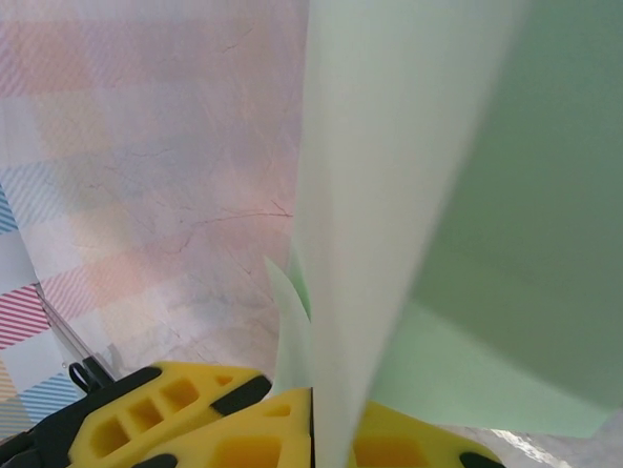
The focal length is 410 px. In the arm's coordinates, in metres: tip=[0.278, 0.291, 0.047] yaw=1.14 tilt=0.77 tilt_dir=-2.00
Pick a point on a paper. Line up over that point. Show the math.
Paper: pixel (402, 73)
Spot straight below the gripper: (390, 349)
Error right in the image ≈ -0.004 m
Error up in the image ≈ 0.069 m
Image right, in the arm's axes = (cos(yaw), sin(yaw)) = (cos(1.14), sin(1.14)) = (0.418, 0.909)
Image up, in the arm's axes = (-sin(yaw), cos(yaw)) = (-0.909, 0.418)
Move = error right × image right + error up × image up = -0.004 × (0.418, 0.909) + 0.069 × (-0.909, 0.418) = (-0.064, 0.025) m
New position = tip + move = (0.278, 0.291) + (-0.064, 0.025) = (0.214, 0.316) m
Length of the move = √((-0.064)² + 0.025²) = 0.069 m
Lined up already (within 0.02 m)? 0.069 ≥ 0.02, so no
